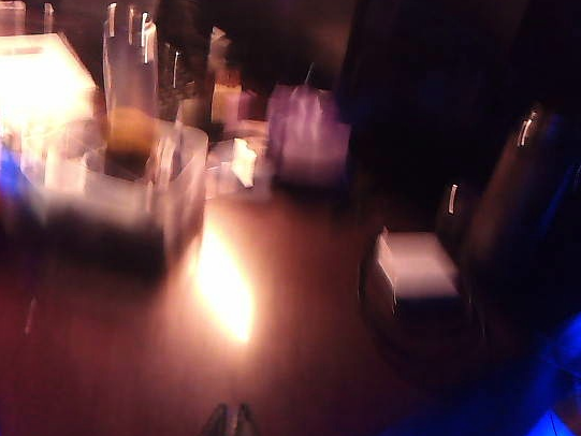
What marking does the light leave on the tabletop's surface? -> A bright, glowing streak
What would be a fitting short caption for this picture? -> Blurry view of a dim, cluttered tabletop
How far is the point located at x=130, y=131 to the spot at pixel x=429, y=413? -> About 45.3 centimeters apart.
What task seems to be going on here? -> It's unclear, as the gripper isn't visibly holding anything and the camera seems to be moving over a cluttered table.
